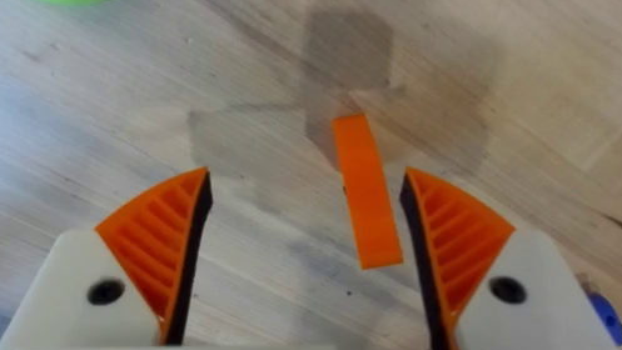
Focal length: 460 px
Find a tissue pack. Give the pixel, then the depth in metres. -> Not visible
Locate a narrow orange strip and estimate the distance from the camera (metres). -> (366, 194), 0.219 m
